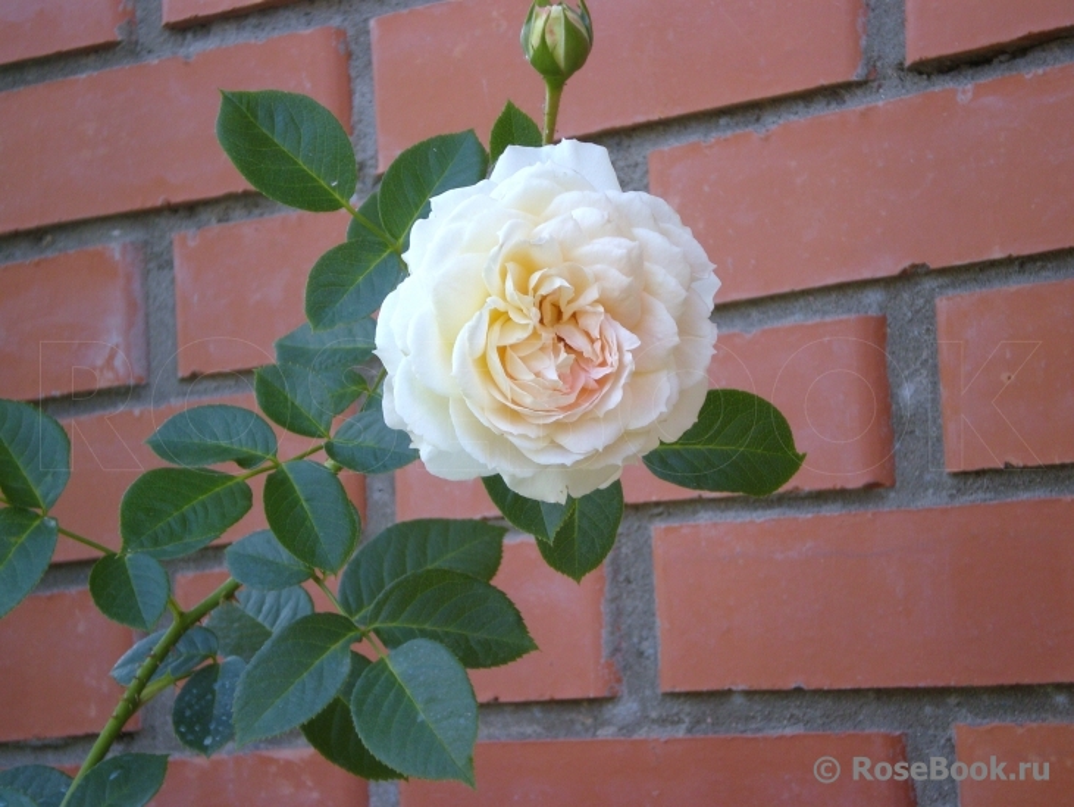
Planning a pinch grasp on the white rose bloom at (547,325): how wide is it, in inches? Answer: 3.9 in.
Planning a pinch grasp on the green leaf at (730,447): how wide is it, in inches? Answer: 1.4 in.
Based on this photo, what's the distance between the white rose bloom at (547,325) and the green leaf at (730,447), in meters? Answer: 0.102 m.
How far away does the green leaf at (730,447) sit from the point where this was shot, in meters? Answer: 0.513 m.
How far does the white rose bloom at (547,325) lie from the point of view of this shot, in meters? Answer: 0.442 m.
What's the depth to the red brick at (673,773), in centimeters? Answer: 72.4 cm.
